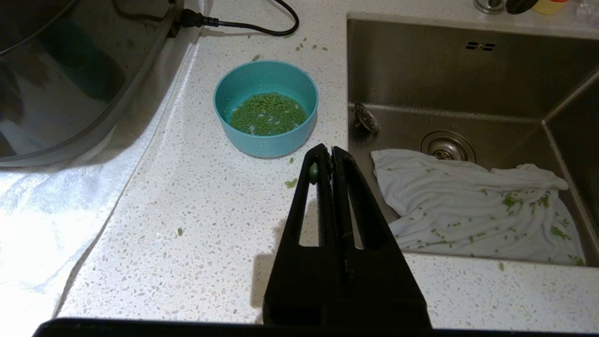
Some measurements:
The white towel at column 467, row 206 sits 49 cm from the camera.
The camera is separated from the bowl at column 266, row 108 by 34 cm.
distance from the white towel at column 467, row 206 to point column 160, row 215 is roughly 46 cm
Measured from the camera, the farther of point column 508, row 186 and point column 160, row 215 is point column 508, row 186.
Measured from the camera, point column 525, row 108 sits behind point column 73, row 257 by 32 cm.
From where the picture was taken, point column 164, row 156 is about 32 cm away.
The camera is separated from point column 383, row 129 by 58 cm.
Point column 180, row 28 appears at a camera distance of 40 cm.
